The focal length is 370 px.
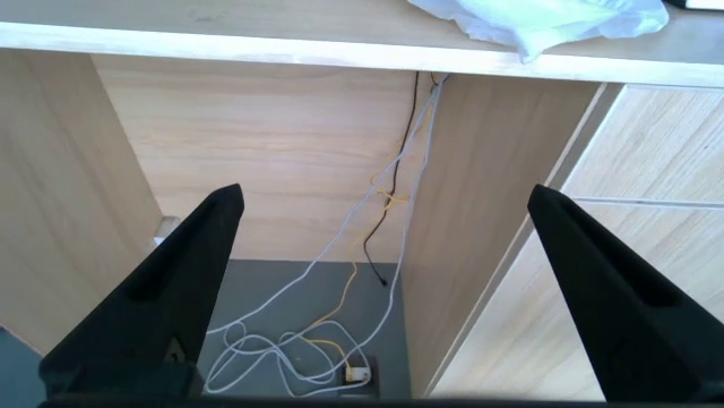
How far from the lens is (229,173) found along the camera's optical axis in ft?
3.096

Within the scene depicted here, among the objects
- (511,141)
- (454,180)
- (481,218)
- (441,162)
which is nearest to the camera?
(511,141)

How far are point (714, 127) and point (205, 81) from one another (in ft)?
2.621

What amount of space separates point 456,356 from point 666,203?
415 millimetres

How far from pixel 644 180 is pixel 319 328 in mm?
882

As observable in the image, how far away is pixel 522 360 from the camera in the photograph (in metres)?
0.731

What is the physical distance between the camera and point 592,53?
0.278m

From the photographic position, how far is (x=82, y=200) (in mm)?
731

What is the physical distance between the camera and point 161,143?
2.847 feet

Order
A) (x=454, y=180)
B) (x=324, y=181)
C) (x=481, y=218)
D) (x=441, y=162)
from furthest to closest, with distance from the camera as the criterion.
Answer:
(x=324, y=181)
(x=441, y=162)
(x=454, y=180)
(x=481, y=218)

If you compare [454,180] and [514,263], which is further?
[454,180]

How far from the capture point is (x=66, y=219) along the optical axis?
69.8 cm

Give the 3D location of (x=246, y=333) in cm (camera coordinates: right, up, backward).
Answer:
(-32.5, -33.9, -105.8)

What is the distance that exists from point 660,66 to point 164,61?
0.799 metres

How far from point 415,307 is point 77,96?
874mm

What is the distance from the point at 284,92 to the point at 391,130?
10.02 inches

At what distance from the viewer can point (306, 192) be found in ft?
3.268

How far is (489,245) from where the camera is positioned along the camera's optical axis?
0.533 meters

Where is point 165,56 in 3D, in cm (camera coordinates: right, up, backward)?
(-14.2, 11.6, -26.8)

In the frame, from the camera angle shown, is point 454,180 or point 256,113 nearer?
point 454,180

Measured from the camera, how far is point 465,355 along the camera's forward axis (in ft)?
2.258

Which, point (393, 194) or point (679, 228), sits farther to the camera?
point (393, 194)

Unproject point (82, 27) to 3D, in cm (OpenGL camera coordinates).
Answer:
(-19.2, 13.0, -25.4)
